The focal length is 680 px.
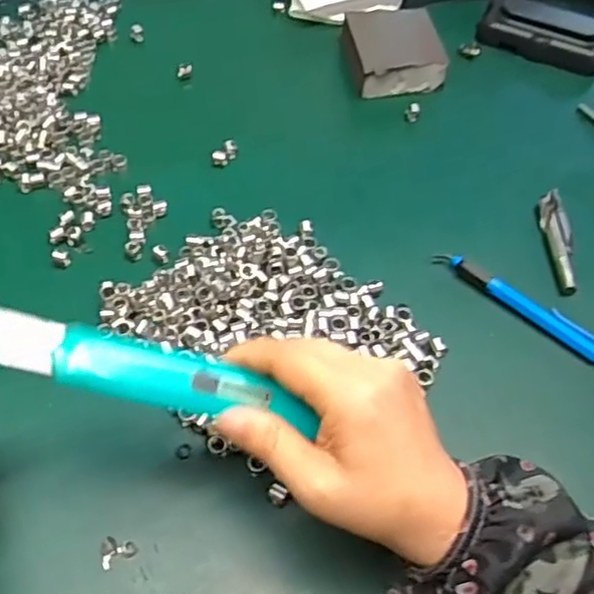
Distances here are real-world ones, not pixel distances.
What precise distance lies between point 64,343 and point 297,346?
0.101 meters

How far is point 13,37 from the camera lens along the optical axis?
1.835ft

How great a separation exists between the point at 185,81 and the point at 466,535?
421 mm

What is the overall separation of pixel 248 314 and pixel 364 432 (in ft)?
0.522

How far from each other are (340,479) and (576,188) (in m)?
0.356

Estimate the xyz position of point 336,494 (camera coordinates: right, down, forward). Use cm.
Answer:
(1.6, 8.0, 27.4)

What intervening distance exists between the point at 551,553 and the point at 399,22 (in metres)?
0.443

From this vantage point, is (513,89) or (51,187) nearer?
(51,187)

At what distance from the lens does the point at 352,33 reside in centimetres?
57.2

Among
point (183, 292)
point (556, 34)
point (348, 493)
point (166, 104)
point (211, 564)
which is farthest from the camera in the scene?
point (556, 34)

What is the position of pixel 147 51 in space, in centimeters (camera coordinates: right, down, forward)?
(-12.5, -20.4, 57.2)

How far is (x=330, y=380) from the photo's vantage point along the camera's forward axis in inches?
10.90

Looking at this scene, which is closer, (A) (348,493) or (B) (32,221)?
(A) (348,493)

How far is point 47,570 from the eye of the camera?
323 mm

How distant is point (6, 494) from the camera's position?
0.344 metres

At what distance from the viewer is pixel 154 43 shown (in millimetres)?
579

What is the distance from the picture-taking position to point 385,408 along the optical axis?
0.909 ft

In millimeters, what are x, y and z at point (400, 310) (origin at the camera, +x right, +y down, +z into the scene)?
(63, 9, 424)

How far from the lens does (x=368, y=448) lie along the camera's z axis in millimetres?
271

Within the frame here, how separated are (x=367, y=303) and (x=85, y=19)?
36.4cm

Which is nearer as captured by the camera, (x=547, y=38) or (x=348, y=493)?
(x=348, y=493)

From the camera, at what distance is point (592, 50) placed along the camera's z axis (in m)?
0.592

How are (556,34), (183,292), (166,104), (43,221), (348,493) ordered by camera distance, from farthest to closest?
(556,34) → (166,104) → (43,221) → (183,292) → (348,493)
